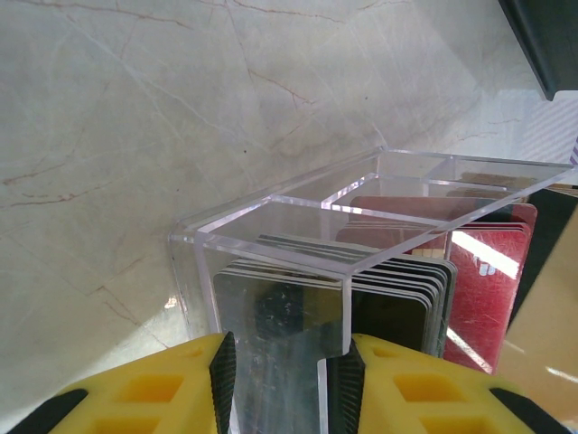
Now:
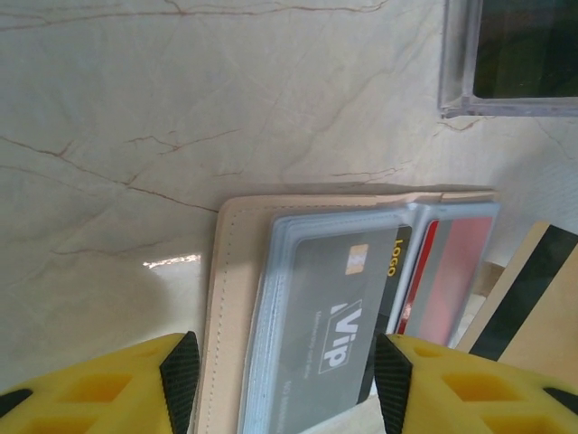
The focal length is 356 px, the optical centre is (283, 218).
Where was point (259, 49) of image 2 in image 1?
out of view
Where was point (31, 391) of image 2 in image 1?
on the gripper
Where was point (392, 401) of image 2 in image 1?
on the gripper
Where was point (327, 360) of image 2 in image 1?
out of view
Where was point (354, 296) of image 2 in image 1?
out of view
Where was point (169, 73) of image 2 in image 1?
out of view
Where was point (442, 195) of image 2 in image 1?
out of view
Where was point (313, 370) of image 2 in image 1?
out of view
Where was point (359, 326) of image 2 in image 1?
out of view
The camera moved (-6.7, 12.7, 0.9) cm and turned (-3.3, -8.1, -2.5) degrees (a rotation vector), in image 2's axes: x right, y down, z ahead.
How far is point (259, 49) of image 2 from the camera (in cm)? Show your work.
Same point in image 1: out of view, so can't triangulate
Depth ≈ 8.8 cm
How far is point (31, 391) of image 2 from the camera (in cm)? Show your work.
Same point in image 1: it moves with the camera, so can't triangulate
Depth ≈ 6.1 cm
